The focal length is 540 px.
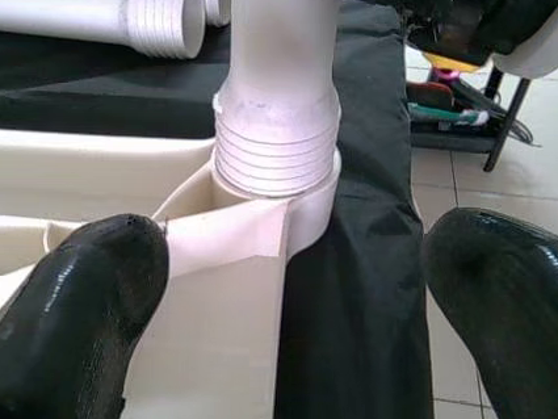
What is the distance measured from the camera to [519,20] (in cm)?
12.8

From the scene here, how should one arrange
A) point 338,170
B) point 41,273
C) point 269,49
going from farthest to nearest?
1. point 338,170
2. point 269,49
3. point 41,273

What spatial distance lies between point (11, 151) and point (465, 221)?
237 mm

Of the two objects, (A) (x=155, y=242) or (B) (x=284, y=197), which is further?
(B) (x=284, y=197)

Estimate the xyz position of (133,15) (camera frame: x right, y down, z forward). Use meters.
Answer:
(-0.095, -0.127, 0.345)

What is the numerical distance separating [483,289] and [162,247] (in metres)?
0.06

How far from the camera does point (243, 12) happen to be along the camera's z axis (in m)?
0.18

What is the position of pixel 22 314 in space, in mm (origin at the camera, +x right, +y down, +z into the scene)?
(-31, 13, 64)

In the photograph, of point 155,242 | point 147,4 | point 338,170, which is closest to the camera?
point 155,242

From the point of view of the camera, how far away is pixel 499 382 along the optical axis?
81 mm

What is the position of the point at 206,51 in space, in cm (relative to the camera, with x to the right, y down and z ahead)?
(-5.2, -11.4, 38.5)

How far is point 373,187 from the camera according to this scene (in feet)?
1.00

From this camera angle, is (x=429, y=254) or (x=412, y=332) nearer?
(x=429, y=254)

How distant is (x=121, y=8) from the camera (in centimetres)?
35.1

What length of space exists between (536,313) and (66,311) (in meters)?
0.06

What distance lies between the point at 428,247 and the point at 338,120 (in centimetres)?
14.0

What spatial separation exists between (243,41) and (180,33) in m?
0.17

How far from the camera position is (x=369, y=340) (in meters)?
0.24

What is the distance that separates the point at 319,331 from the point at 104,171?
131mm

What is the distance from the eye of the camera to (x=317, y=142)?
0.728ft

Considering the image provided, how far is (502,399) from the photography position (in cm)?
8.0

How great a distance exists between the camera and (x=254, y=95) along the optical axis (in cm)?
20.6

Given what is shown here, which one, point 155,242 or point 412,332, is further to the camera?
point 412,332
